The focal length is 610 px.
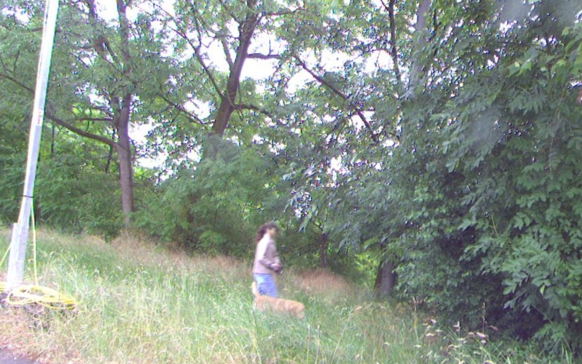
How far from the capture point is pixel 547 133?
4.29 m

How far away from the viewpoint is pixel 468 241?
540cm

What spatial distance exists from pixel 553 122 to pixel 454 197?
5.00 feet

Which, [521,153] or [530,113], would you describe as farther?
[521,153]

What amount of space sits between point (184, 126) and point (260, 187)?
4.47 metres

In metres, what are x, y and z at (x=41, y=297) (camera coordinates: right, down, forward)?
(-2.24, 1.04, 6.11)

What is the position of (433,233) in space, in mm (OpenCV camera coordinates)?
(1253, 425, 5281)

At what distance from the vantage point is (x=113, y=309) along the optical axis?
21.9 ft

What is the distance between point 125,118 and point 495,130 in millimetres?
13051

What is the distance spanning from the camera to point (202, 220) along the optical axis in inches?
698

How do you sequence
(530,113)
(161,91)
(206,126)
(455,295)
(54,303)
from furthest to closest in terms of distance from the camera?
1. (206,126)
2. (161,91)
3. (54,303)
4. (455,295)
5. (530,113)

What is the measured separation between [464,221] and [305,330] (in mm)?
2509

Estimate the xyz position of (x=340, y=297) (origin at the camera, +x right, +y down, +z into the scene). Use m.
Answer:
(1.07, 2.40, 13.23)

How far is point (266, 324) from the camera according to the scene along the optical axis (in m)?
6.66

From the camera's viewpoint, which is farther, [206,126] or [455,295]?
[206,126]

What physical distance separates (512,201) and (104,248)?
12.2m

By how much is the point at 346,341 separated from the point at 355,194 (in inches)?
248

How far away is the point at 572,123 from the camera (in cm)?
382

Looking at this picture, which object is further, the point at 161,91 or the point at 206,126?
the point at 206,126

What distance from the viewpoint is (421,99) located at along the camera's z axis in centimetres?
513

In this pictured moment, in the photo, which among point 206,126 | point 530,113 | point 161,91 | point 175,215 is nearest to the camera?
point 530,113

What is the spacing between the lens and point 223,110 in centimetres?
1725

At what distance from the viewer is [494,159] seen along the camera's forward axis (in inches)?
178
